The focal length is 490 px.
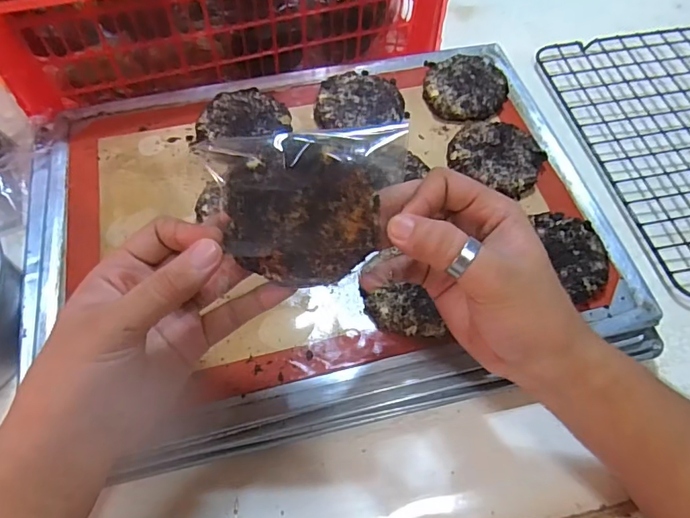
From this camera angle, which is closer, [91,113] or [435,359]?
[435,359]

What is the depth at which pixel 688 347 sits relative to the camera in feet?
1.286

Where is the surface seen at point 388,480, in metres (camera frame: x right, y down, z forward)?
(0.030, 0.153, 0.336)

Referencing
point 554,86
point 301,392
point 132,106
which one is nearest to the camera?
point 301,392

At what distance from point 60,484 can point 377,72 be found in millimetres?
443

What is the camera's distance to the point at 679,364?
15.14 inches

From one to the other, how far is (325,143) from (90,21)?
313 mm

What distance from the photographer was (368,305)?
35.8 centimetres

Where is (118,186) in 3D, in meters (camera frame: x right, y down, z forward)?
(-0.198, -0.064, 0.425)

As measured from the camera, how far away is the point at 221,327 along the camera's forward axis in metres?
0.275

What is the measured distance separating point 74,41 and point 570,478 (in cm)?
53.6

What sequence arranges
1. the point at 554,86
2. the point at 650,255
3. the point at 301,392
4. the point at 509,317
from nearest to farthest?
the point at 509,317 → the point at 301,392 → the point at 650,255 → the point at 554,86

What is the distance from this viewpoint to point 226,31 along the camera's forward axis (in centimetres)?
47.6

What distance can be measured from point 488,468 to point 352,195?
223mm

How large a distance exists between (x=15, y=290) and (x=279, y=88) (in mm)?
292

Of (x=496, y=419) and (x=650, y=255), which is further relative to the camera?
(x=650, y=255)

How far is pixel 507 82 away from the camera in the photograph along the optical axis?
1.619 ft

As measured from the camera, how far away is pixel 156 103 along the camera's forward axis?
1.582 ft

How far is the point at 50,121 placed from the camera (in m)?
0.462

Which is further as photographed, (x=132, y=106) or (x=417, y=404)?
(x=132, y=106)

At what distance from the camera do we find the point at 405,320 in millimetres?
345

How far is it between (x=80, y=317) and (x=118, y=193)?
0.221 m

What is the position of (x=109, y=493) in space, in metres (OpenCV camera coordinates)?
(-0.160, 0.159, 0.329)
